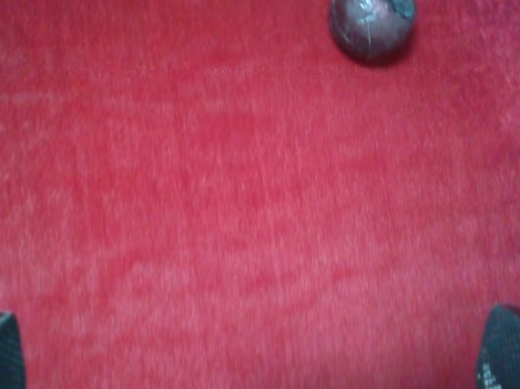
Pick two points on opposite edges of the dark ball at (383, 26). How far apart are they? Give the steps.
Actual size ≈ 5.7 cm
Edges: (330, 26), (413, 26)
Size in pixels = 413 - 330 = 83 px
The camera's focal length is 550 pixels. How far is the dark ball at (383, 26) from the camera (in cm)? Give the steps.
Distance = focal length × actual size / size in pixels = 550 × 5.7 / 83 = 37.8 cm
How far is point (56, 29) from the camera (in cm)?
39.7
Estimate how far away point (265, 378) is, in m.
0.388
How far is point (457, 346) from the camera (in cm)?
10.3
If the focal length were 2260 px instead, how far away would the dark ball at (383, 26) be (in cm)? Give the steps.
Distance = focal length × actual size / size in pixels = 2260 × 5.7 / 83 = 155.2 cm
